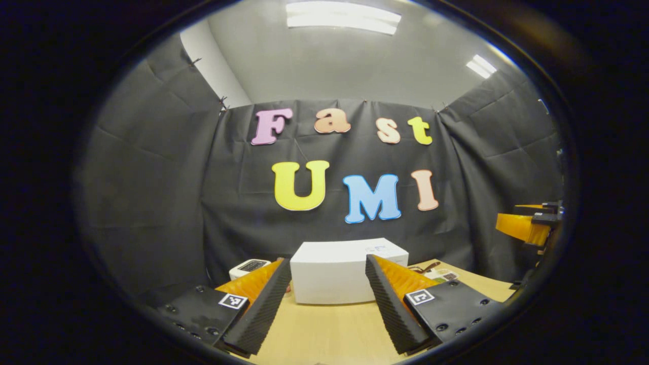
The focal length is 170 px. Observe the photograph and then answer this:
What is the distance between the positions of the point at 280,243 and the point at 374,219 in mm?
583

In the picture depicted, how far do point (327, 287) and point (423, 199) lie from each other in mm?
877

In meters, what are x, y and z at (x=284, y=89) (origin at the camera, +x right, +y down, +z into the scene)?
(-0.711, -1.942, 2.357)

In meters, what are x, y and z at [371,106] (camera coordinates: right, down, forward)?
(0.411, -0.784, 1.216)

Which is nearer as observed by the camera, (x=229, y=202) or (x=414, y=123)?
(x=229, y=202)

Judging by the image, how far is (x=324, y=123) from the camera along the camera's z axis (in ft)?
3.692

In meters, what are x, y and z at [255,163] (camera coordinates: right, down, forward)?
(-0.448, -0.160, 0.990)

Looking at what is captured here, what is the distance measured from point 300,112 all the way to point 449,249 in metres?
1.657

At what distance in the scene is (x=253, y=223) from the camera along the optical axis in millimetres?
880

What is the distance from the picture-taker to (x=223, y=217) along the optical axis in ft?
2.839

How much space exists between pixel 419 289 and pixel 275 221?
91.7 cm

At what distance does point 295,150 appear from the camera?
103.9 centimetres

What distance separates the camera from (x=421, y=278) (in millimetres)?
76

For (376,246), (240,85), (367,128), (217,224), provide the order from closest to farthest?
(376,246), (217,224), (367,128), (240,85)

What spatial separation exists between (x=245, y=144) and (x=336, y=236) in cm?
93.4

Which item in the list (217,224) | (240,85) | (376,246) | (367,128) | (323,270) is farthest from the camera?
(240,85)

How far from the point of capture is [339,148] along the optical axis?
3.472 feet

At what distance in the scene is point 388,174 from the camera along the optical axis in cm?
101.7

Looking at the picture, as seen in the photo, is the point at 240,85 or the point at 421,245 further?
the point at 240,85

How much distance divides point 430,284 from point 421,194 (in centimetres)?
109.3

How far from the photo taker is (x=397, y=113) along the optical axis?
3.960 ft

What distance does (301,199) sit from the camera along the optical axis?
0.938 meters
